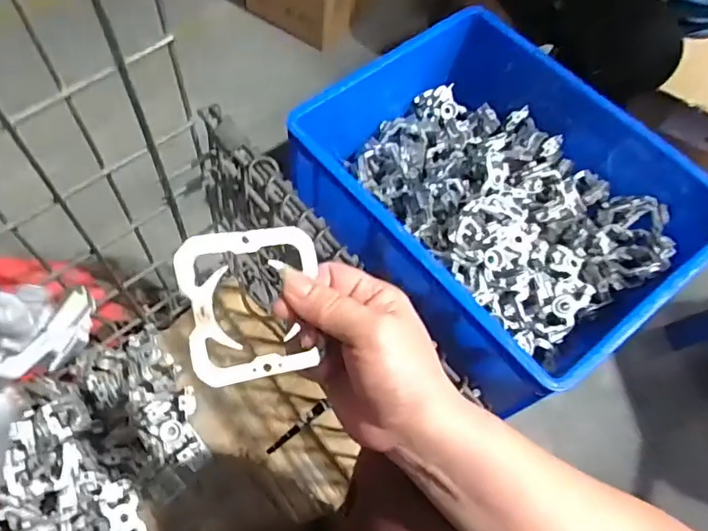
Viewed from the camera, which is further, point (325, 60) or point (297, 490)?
point (325, 60)

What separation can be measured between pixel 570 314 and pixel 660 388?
0.898 feet

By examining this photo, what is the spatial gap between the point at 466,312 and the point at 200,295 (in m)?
0.494

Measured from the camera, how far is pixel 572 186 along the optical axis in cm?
88.9

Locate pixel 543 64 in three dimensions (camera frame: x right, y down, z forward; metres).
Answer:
(0.314, -0.336, 0.970)

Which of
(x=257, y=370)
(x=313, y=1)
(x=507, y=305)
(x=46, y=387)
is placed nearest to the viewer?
(x=257, y=370)

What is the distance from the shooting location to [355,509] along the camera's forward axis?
374 mm

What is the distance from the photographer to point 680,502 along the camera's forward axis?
0.903 m

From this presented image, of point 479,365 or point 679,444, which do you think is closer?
point 479,365

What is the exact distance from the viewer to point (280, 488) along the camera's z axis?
71.2cm

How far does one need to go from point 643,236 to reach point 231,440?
64.9 cm

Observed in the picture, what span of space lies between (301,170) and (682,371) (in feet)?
2.173

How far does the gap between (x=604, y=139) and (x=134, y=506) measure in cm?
89.2

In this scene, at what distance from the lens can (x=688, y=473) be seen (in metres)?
0.936

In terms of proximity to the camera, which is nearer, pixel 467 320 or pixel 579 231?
pixel 467 320

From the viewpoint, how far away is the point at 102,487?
0.667 m

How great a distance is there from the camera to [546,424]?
35.84 inches

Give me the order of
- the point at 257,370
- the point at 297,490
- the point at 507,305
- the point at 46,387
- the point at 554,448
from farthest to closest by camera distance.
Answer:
the point at 554,448, the point at 507,305, the point at 297,490, the point at 46,387, the point at 257,370

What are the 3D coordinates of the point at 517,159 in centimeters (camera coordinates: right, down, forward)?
(25.6, -16.6, 90.6)

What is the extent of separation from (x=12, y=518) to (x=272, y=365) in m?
0.510

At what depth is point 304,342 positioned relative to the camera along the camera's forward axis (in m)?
0.293

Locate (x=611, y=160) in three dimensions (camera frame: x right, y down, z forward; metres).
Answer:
(0.420, -0.171, 0.957)

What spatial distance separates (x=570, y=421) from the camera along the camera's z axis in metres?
0.898
